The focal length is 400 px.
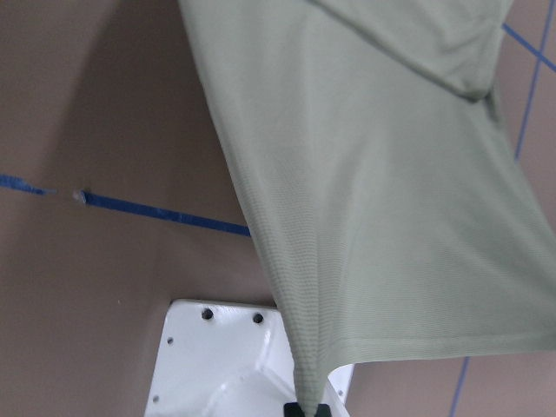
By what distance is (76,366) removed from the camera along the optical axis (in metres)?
0.359

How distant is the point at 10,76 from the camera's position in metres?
0.317

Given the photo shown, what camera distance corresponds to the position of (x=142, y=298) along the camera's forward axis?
0.382 metres

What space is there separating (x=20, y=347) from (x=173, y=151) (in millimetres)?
212

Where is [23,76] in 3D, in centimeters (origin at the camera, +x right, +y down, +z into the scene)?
(-20.4, -10.7, 32.1)

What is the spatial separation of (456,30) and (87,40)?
1.482 feet

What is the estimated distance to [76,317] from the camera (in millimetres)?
355

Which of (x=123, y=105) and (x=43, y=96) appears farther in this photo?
(x=123, y=105)

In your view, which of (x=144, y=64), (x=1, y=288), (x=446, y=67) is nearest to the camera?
(x=1, y=288)

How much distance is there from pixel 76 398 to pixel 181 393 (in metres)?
0.093

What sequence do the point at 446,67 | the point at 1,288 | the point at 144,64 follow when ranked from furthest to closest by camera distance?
the point at 446,67
the point at 144,64
the point at 1,288

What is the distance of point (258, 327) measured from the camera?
1.381ft

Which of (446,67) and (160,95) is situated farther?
(446,67)

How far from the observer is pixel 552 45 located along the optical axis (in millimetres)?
695

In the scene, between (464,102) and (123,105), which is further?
(464,102)

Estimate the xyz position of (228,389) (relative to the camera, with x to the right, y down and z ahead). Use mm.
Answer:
(-50, 180, 407)

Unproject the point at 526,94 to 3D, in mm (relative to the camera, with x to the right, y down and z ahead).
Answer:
(408, -192, 663)

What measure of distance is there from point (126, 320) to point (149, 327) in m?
0.024

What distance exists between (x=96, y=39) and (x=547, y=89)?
2.362 feet

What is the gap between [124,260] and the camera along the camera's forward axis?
371 millimetres

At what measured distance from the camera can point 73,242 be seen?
0.350m

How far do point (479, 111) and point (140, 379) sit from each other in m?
0.547

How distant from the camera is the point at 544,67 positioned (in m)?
0.688
